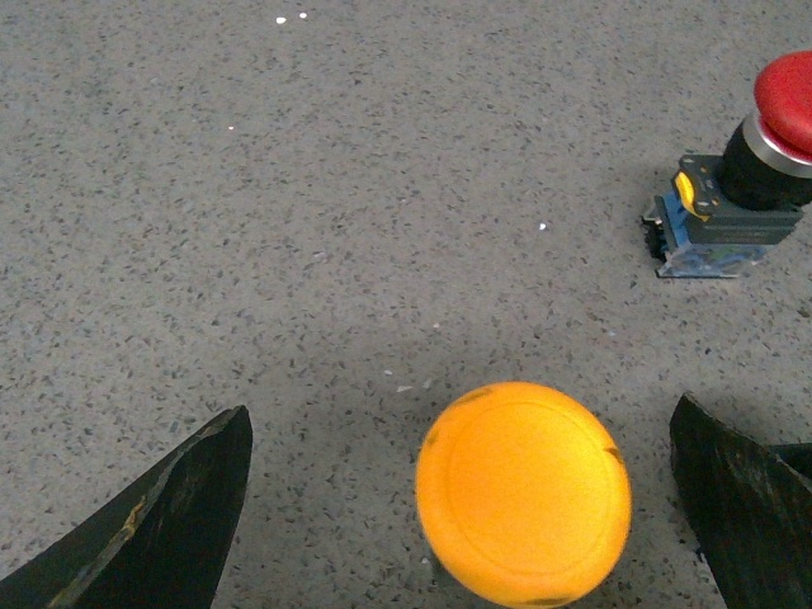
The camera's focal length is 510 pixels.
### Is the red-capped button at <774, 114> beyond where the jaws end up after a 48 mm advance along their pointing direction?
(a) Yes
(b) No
(a)

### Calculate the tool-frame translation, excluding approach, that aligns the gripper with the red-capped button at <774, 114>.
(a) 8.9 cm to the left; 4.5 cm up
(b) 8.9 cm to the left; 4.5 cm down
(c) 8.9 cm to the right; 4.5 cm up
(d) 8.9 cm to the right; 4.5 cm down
(c)

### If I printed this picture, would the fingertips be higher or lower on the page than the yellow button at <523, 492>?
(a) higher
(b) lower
(a)

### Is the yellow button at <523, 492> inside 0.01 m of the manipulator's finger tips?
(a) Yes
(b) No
(b)

